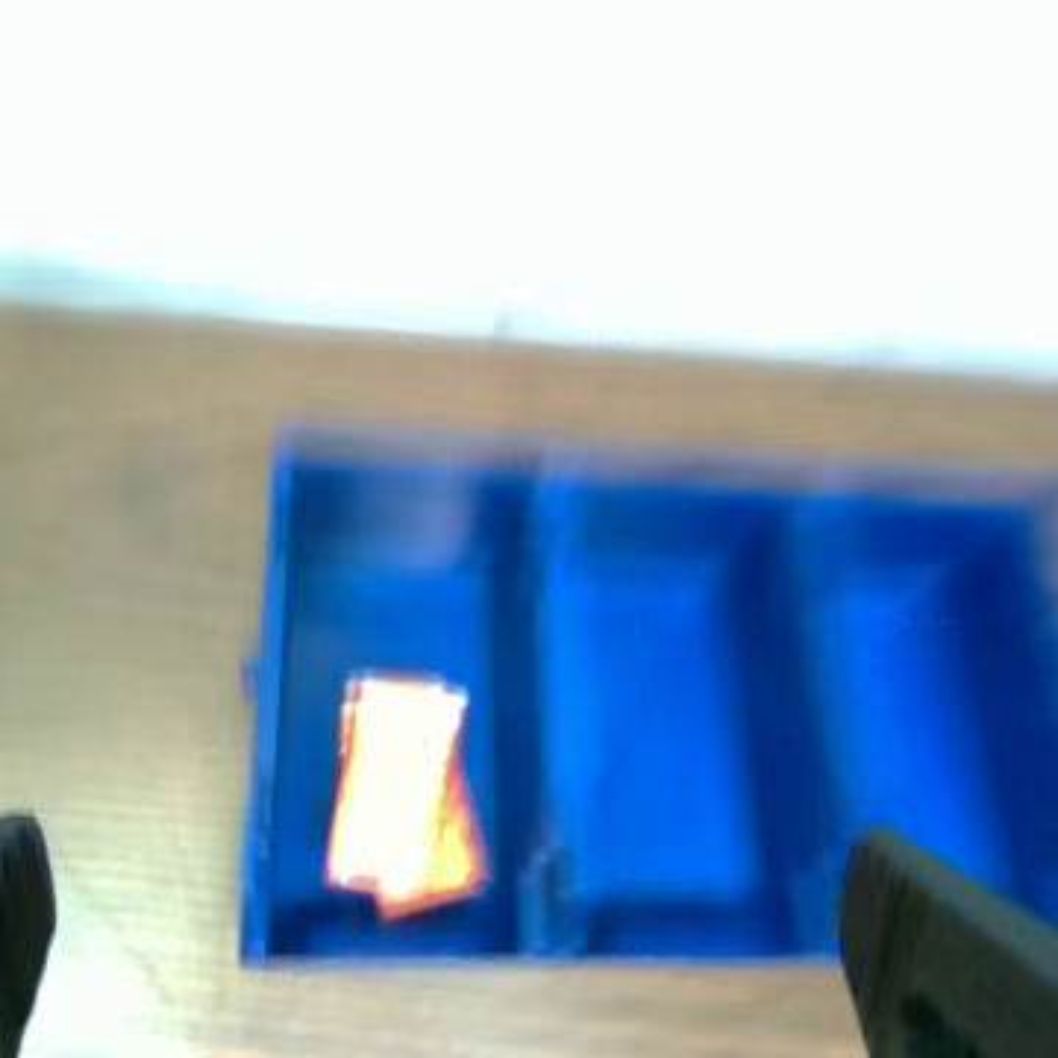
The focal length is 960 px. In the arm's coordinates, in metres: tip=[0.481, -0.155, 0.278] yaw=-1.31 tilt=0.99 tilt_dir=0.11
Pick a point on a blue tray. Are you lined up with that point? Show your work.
Blue tray: at (783, 656)
Where the gripper would land if lowered straight down: (288, 1001)
Offset right in the picture ≈ 0.177 m
Offset up in the picture ≈ 0.128 m
Picture right, in the arm's axes = (cos(yaw), sin(yaw)) = (cos(-1.31), sin(-1.31)) = (0.258, -0.966)
Picture up, in the arm's axes = (-sin(yaw), cos(yaw)) = (0.966, 0.258)
Move = offset right × picture right + offset up × picture up = 0.177 × (0.258, -0.966) + 0.128 × (0.966, 0.258) = (0.169, -0.138) m
Target = tip + move = (0.481, -0.155) + (0.169, -0.138) = (0.650, -0.293) m
Distance to move = √(0.169² + (-0.138)²) = 0.218 m
Lined up (within 0.02 m)? 0.218 ≥ 0.02, so no
